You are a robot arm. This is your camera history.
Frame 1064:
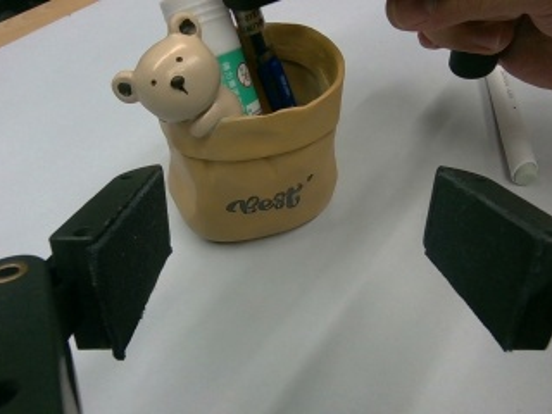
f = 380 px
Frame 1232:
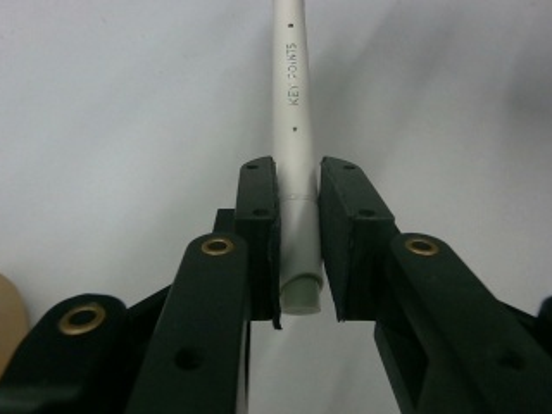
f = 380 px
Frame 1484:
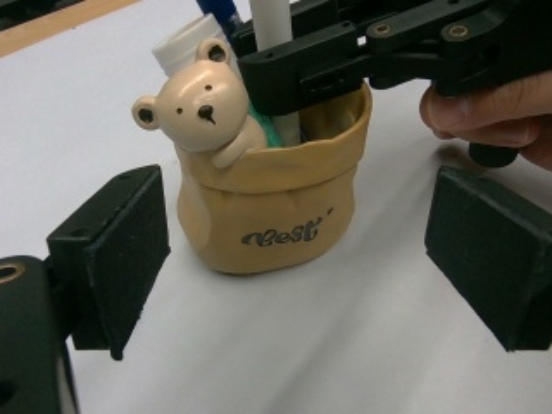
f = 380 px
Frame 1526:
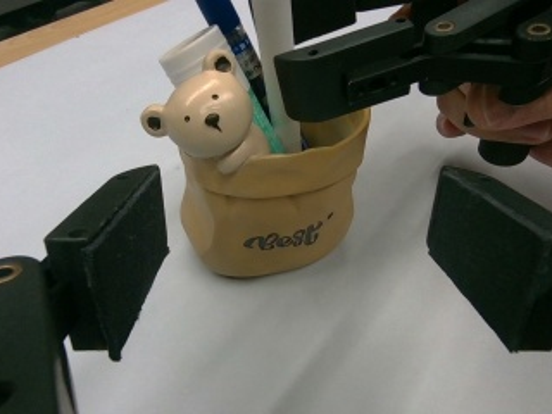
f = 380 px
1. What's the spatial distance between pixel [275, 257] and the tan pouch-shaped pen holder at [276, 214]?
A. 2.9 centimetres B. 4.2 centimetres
A
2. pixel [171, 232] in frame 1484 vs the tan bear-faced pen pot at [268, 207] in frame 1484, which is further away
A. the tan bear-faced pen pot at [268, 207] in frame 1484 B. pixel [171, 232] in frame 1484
B
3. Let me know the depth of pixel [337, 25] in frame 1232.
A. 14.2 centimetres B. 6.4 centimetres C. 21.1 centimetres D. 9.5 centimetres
C
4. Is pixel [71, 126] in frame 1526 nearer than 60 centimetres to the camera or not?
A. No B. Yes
B
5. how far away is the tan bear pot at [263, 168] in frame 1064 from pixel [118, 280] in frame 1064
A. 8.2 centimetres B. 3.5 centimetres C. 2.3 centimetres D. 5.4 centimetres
A
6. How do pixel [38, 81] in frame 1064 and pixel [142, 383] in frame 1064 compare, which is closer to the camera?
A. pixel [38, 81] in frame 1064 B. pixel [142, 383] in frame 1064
B
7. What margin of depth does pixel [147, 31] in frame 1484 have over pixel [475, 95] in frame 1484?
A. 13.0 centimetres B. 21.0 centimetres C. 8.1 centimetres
B
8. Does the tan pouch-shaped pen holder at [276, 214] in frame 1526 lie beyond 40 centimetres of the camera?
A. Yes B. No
B
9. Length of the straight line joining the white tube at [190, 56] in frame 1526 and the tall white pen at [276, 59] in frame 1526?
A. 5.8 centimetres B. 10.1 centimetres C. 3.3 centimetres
C
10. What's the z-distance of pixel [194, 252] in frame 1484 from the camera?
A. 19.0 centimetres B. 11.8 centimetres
A
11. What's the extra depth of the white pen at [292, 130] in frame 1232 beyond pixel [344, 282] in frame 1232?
2.0 centimetres
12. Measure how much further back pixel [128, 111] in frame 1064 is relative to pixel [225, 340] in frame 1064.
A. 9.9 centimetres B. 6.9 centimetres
A
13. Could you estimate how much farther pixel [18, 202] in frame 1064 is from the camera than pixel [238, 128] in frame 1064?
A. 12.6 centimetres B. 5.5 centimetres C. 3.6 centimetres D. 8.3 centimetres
D
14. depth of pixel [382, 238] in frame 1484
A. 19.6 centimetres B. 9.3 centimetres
A
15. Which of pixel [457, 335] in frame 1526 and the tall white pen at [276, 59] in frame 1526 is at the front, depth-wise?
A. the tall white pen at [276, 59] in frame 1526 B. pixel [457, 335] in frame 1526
A
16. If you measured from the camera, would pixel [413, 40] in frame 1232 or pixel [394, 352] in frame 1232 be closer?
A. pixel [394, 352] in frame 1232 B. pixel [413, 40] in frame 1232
A
